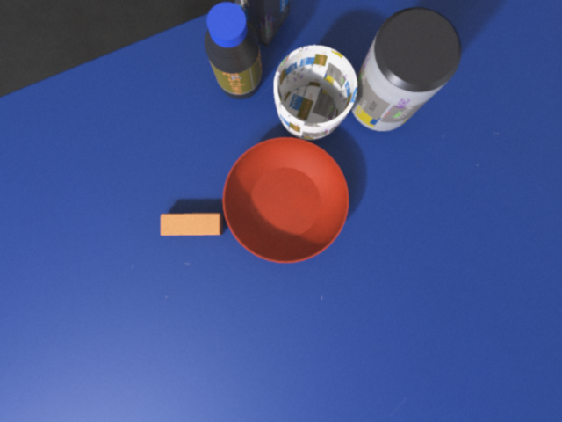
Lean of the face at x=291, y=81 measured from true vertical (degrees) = 7
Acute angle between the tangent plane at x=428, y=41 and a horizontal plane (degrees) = 0
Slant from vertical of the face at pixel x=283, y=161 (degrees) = 54
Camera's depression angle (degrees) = 86
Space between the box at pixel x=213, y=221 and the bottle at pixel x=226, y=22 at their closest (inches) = 5
